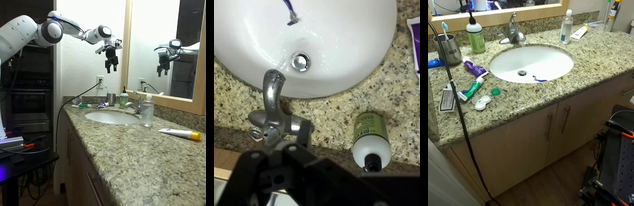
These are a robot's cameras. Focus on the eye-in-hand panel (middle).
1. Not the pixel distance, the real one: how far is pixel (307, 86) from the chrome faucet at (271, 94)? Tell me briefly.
17.0 cm
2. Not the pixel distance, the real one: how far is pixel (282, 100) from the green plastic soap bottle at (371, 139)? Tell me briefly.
22.6 cm
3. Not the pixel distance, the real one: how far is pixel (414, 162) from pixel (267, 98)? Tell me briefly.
36.1 cm
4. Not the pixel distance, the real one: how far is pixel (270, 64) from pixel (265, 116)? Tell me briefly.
16.2 cm
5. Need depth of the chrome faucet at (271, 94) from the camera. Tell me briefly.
Somewhere near 39.6 cm.
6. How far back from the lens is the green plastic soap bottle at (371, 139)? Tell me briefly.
Approximately 35.0 cm.
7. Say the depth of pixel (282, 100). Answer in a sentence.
Pixel (282, 100) sits about 48.1 cm away.
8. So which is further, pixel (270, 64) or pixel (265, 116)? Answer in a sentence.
Pixel (270, 64) is more distant.
